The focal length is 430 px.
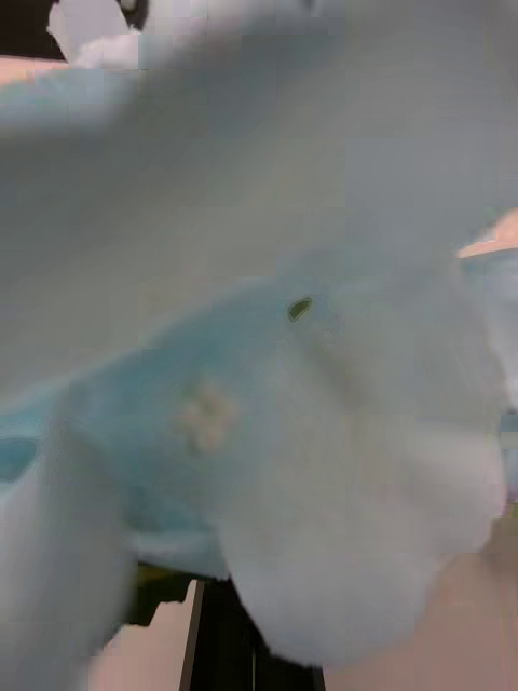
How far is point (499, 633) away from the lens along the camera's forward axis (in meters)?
0.23

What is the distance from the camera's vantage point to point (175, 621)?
0.785ft

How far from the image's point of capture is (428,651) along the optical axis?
0.23 metres

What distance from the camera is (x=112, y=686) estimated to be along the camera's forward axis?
0.23 meters

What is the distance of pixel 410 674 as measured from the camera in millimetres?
228

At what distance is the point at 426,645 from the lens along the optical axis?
23.3 centimetres

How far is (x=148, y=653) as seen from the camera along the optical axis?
235 mm

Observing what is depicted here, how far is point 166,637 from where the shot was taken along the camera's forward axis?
23.7 cm
